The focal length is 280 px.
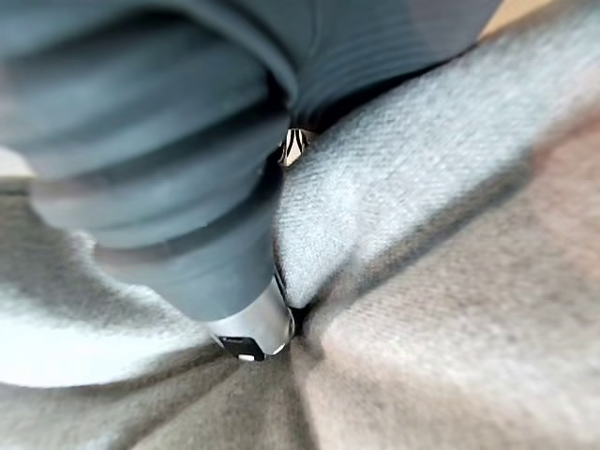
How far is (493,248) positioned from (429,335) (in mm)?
23

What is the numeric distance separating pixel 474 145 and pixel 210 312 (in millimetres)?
74

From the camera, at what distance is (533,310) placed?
5.0 cm

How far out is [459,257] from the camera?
0.210ft

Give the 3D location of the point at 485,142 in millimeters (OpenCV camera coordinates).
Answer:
(43, -21, 64)

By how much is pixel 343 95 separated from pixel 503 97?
34mm

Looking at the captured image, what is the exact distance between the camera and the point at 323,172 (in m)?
0.070

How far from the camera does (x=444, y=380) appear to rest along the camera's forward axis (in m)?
0.057

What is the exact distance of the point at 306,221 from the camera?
0.072 m

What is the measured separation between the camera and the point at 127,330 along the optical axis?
74mm

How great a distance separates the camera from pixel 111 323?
0.238ft

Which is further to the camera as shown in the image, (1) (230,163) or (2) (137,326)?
(2) (137,326)

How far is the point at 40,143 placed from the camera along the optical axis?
0.130ft

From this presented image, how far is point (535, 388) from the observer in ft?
0.152

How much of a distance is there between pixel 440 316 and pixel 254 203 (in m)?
0.046

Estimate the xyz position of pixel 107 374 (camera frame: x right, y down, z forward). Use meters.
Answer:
(-0.052, 0.038, 0.079)

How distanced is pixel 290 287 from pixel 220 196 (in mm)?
40

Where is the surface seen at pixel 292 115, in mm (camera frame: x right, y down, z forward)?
(0, -28, 65)

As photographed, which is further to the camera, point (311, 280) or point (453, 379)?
point (311, 280)
